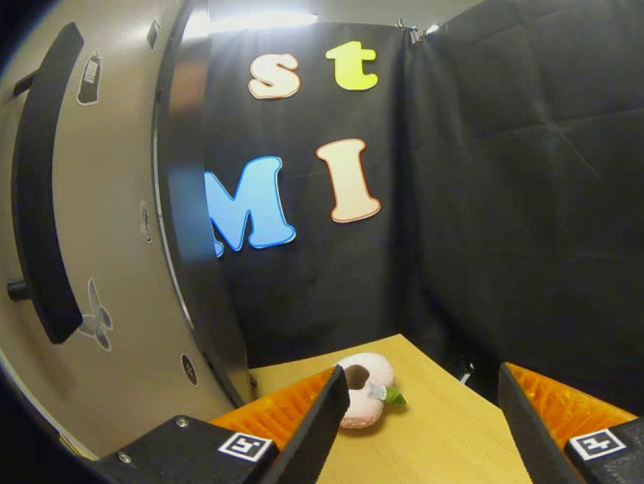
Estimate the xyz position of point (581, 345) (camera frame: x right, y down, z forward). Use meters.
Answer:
(0.559, 0.287, 0.478)

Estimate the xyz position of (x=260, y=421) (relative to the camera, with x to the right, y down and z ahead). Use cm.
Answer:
(-3.1, 7.9, 10.3)

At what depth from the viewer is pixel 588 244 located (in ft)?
1.517

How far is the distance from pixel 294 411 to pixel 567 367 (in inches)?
29.50

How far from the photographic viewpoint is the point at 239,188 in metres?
0.919

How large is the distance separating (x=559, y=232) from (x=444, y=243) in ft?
1.209

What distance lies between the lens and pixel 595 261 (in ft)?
1.479

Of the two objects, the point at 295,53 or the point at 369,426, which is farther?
the point at 295,53

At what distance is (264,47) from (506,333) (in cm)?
135.5

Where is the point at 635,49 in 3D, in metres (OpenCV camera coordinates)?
(0.576, -0.460, 0.247)

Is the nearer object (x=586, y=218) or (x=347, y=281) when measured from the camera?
(x=586, y=218)

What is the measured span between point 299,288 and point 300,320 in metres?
0.112

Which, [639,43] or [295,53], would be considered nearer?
[639,43]

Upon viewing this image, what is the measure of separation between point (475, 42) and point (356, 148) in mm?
554

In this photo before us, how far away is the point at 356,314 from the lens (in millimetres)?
952

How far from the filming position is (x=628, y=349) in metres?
0.368

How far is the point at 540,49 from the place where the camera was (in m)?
0.473

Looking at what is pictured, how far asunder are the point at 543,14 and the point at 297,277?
1114mm

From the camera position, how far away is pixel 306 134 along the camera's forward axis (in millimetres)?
953

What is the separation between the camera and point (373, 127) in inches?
38.48

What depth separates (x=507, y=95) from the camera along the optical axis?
1.967 ft
